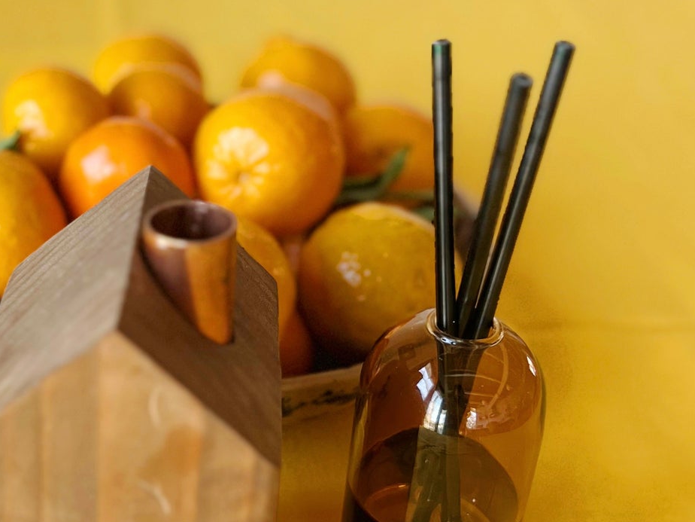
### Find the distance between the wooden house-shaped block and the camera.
489 mm

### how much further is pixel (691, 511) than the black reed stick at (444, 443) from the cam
96 mm

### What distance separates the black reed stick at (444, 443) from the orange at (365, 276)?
119 mm

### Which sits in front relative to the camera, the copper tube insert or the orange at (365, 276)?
the copper tube insert

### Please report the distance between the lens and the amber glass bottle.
575 mm

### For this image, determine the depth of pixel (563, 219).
877 mm

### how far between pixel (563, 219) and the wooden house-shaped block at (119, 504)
457 mm

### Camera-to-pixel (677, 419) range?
713 mm

